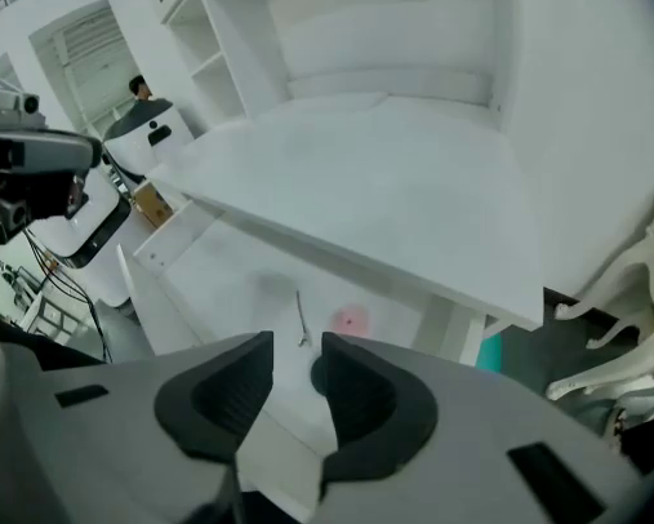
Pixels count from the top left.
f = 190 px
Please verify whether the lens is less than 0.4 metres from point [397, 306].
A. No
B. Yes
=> B
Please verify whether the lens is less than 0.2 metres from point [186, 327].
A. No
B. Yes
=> A
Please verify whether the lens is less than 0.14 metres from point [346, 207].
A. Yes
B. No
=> B
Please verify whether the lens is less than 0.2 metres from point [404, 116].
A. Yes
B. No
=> B
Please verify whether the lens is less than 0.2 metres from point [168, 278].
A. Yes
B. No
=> B
